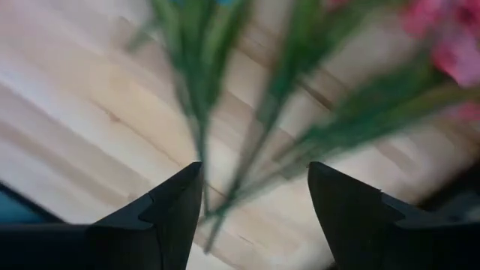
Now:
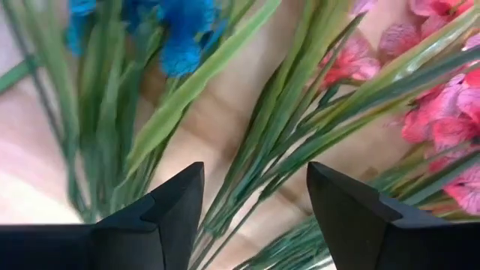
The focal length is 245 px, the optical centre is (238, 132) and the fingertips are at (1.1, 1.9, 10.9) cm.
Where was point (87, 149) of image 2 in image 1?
[185, 67]
